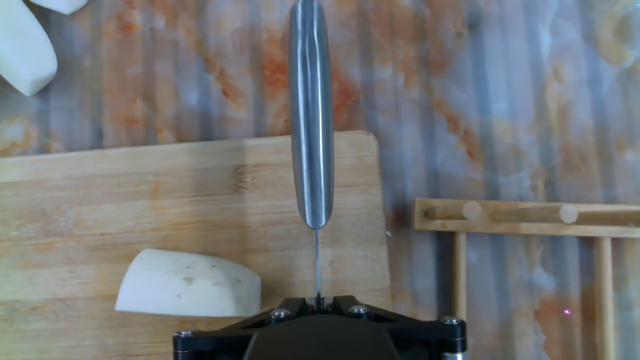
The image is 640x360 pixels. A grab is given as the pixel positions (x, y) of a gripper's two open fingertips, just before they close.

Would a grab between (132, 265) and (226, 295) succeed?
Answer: No

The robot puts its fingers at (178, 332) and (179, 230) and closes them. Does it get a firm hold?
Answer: Yes

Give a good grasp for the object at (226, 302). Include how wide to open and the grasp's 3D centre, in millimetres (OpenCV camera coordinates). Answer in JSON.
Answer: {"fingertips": [[194, 327], [207, 238]], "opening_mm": 56, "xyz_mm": [-79, 62, 292]}

